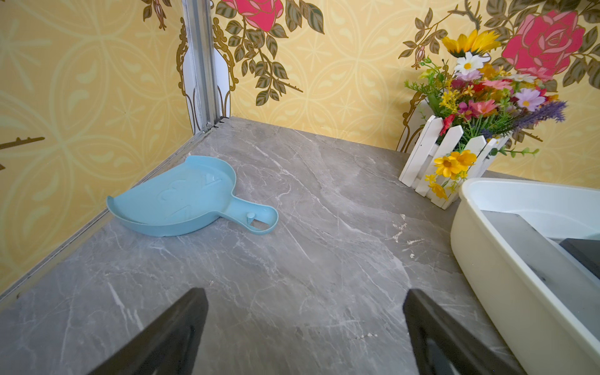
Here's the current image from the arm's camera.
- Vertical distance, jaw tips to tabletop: 111mm
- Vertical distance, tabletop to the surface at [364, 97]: 90mm
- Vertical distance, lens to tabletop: 207mm
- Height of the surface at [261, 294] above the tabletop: 0mm
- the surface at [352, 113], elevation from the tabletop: 52mm
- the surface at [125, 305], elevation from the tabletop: 0mm
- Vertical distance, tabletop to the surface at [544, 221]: 36mm
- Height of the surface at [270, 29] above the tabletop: 178mm
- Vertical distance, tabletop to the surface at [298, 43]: 164mm
